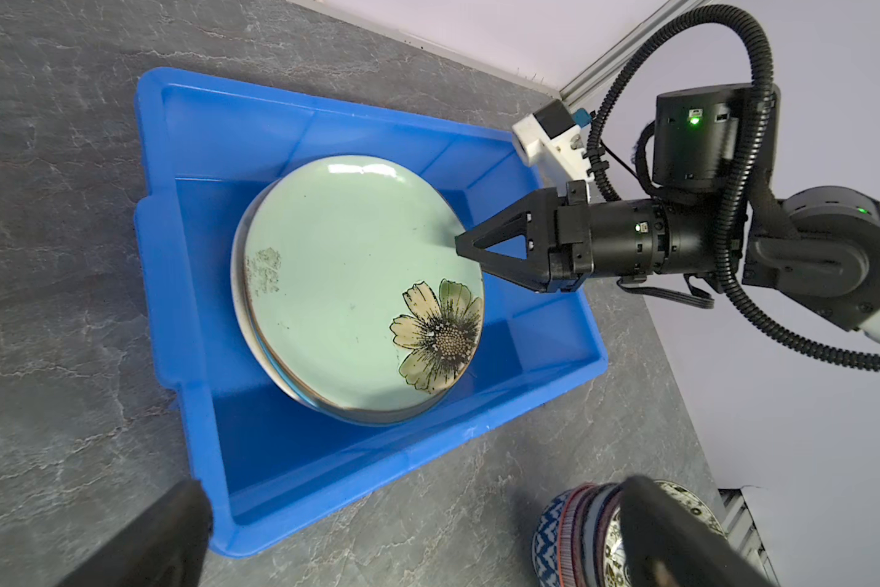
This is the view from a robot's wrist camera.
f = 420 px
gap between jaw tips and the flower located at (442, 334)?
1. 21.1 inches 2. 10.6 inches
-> 2
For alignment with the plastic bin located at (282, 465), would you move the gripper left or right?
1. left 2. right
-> 1
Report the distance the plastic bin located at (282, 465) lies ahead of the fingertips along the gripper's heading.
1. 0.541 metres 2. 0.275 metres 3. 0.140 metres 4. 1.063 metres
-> 3
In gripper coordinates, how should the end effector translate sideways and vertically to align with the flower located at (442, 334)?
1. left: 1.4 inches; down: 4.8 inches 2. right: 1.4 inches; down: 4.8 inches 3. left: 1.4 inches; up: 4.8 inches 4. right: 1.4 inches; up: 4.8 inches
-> 2
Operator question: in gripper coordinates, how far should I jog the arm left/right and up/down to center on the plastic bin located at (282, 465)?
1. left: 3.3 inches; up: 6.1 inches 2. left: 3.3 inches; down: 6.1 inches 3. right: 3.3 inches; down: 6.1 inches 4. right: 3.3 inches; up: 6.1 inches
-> 2
